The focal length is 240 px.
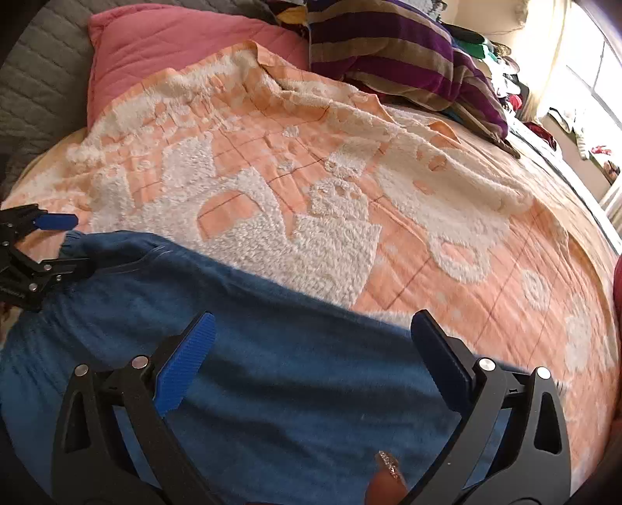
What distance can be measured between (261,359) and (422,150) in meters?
0.29

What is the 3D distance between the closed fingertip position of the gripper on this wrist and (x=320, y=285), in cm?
4.6

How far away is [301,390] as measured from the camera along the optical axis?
11.8 centimetres

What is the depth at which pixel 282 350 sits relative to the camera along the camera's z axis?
132 millimetres

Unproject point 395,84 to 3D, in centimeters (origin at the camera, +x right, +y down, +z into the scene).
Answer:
(15.9, -30.6, 35.2)

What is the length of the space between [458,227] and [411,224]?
63 millimetres

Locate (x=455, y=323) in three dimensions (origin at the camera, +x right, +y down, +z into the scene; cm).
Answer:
(11.8, 6.1, 16.3)

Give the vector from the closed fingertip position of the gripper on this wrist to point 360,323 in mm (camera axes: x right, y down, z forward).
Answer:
(31, 11, 16)

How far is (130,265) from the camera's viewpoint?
138mm

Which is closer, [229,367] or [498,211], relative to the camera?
[229,367]

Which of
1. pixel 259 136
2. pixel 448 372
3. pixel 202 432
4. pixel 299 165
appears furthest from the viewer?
pixel 259 136

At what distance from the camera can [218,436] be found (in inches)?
3.80

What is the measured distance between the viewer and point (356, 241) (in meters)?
0.20

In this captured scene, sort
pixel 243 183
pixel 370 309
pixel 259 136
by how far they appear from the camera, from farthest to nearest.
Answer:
pixel 259 136, pixel 243 183, pixel 370 309

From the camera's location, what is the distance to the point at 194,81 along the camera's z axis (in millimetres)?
268

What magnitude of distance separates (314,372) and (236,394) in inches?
1.87

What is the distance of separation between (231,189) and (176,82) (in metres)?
0.23

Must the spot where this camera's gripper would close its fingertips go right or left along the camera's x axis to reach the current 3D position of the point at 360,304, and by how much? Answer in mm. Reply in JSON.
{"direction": "right", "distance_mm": 35}

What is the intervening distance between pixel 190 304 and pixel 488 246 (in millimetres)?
290

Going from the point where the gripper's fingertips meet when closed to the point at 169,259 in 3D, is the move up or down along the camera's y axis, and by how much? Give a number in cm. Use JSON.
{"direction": "up", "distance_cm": 2.8}

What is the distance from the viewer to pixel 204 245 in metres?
0.18

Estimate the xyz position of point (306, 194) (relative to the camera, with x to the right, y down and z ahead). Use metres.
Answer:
(-0.004, -0.051, 0.227)

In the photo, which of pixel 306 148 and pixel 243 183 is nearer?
pixel 243 183

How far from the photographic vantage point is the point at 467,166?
26.6 cm

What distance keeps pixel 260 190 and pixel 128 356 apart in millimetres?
181

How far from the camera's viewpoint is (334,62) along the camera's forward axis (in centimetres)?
33.4

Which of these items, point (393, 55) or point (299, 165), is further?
point (393, 55)
